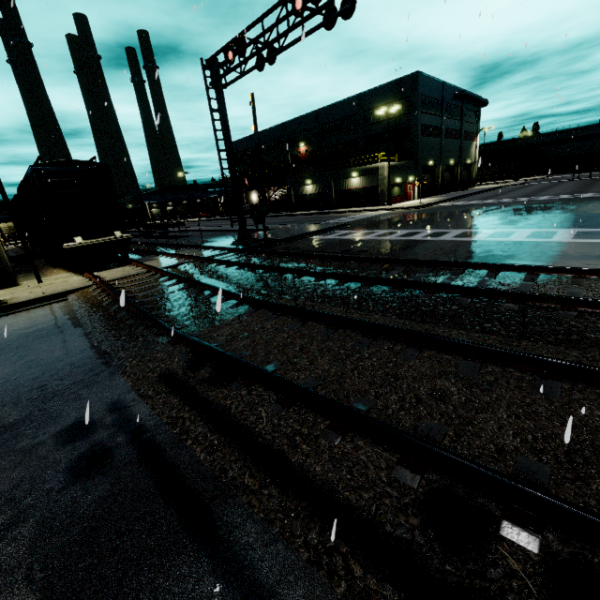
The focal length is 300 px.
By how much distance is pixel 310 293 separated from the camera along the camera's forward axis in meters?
8.11

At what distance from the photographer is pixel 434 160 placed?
43531 millimetres

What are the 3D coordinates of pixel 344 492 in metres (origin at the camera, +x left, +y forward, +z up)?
(-0.39, 2.62, -1.68)

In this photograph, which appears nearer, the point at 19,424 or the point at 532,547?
the point at 532,547

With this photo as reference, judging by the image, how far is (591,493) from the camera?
7.61 ft

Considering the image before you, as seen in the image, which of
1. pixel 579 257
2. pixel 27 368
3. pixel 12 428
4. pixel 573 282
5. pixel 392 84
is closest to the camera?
pixel 12 428

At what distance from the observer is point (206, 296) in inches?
346

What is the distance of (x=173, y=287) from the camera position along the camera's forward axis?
10.4 metres

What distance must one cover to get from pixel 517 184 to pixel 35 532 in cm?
6737

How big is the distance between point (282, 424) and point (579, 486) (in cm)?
266

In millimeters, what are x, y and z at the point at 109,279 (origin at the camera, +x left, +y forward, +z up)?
(7790, 12250, 823)

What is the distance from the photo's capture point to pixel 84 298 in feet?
34.1

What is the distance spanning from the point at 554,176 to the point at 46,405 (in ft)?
310

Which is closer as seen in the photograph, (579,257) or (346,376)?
(346,376)

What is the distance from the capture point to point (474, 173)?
5588 centimetres

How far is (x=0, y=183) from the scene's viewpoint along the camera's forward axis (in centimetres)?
1215

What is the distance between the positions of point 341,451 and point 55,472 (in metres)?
3.23

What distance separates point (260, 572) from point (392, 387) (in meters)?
2.38

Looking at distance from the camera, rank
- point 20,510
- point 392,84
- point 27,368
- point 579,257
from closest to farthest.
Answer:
point 20,510 < point 27,368 < point 579,257 < point 392,84

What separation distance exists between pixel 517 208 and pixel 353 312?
21.4 m

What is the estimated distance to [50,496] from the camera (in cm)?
310

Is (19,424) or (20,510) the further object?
(19,424)

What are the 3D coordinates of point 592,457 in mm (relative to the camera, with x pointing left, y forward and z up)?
(-2538, 2607, -1365)
